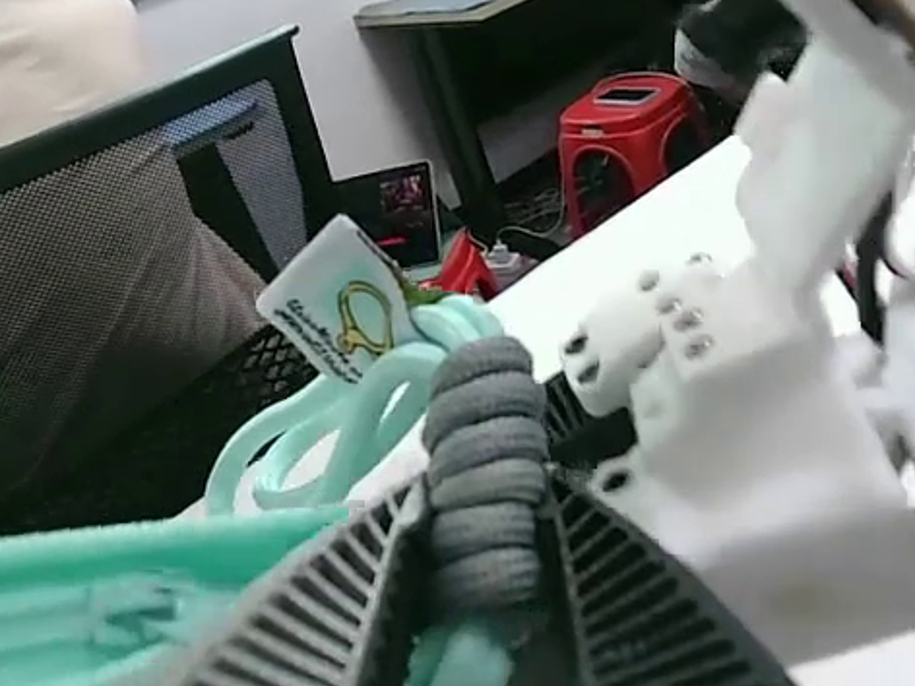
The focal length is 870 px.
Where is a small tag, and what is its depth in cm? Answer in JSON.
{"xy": [338, 303], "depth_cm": 15.7}
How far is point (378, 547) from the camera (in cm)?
10.9
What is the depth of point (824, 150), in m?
0.13
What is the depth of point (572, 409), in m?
0.17
